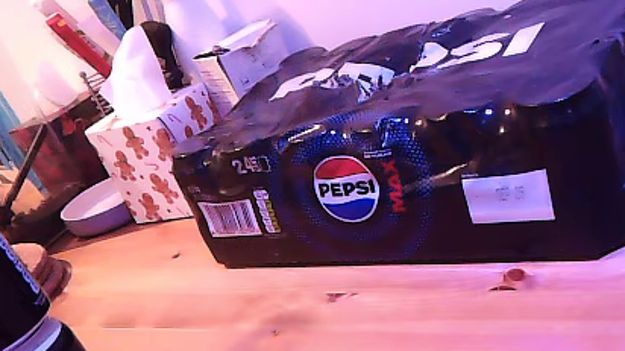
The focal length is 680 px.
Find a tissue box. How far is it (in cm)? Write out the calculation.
Location: (135, 148)
Opposite edges: (148, 114), (187, 216)
Apparent size = sqrt((187 - 148)**2 + (216 - 114)**2) = 109 px
True size ~ 12.5 cm
Depth = focal length * true size / apparent size = 680 * 12.5 / 109 = 78.0 cm
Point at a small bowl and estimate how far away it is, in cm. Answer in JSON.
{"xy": [99, 211], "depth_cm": 87.6}
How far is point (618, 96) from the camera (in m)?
0.46
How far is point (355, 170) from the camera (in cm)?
52.9
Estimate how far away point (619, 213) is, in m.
0.47
